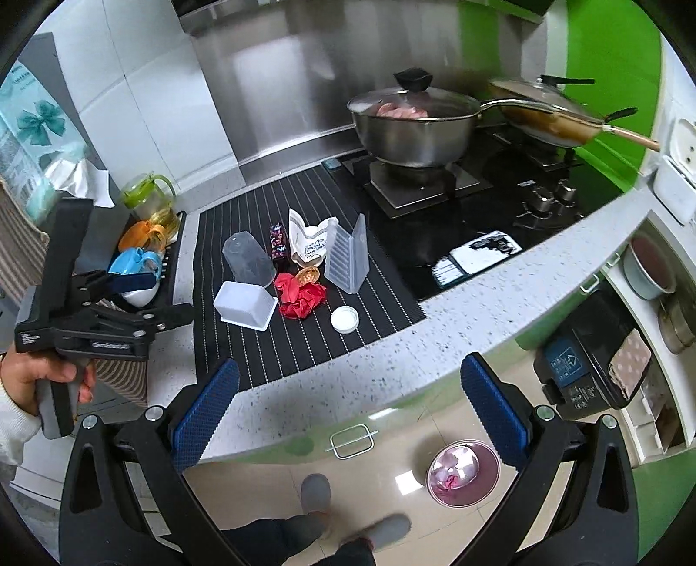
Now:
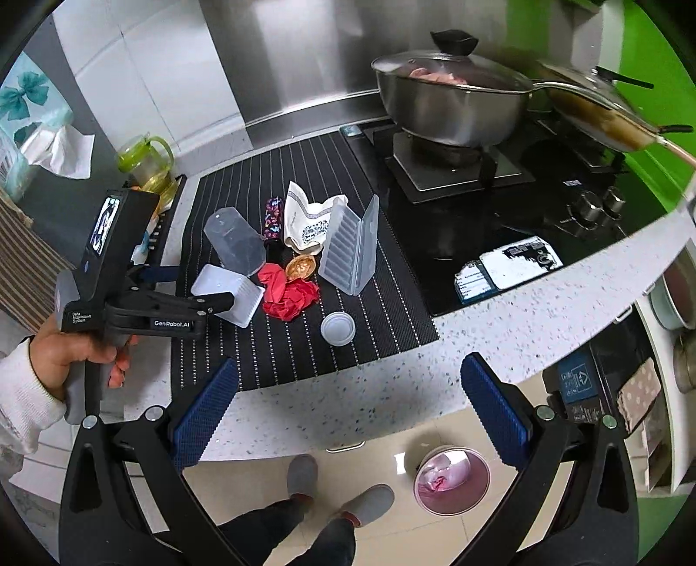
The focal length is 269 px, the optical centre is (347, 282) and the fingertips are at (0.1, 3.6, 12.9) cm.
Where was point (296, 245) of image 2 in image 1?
[302, 259]
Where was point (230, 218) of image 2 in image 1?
[244, 240]
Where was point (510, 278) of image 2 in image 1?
[478, 265]
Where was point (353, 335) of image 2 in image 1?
[357, 323]
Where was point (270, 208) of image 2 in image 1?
[273, 233]
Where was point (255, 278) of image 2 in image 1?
[271, 288]
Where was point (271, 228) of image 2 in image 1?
[277, 249]
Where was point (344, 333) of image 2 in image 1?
[350, 323]
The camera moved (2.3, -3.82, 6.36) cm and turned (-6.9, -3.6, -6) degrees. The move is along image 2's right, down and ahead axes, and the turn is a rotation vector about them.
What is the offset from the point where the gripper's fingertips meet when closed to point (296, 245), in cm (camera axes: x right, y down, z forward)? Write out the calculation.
In image 1: (302, 259)
Lens distortion: small
Without the rotation = (302, 259) rotated by (6.9, 3.6, 6) degrees = (323, 222)
Disparity in x = 323 − 296 = 27 px
Pixels from centre = 323 − 347 = -24 px
Depth = (focal length × move right − pixels from centre × move ahead) ÷ disparity = (269 × 2.3 − (-24) × 6.36) ÷ 27 = (618.7 − (-152.64)) ÷ 27 = 771.34 ÷ 27 = 28.6 cm
Right of the camera = (x − centre x) × depth ÷ focal length = (296 − 347) × 28.6 ÷ 269 = -5.4 cm
Down from the camera = (y − centre y) × depth ÷ focal length = (245 − 282) × 28.6 ÷ 269 = -3.9 cm
From the fingertips = (right, down, depth) − fingertips = (-5.4, -3.9, 28.6) − (0.1, 3.6, 12.9) = (-5.5, -7.5, 15.7) cm
Would the fingertips close on that exact spot? no
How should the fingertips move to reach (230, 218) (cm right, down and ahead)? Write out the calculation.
In image 1: (244, 240)
Lens distortion: too large to triangulate
Depth ≈ 26.9 cm
Right of the camera ≈ -12.8 cm
Down from the camera ≈ -7.0 cm
From the fingertips = (right, down, depth) − fingertips = (-12.8, -7.0, 26.9) − (0.1, 3.6, 12.9) = (-12.9, -10.6, 14.0) cm
Would the fingertips close on that exact spot? no
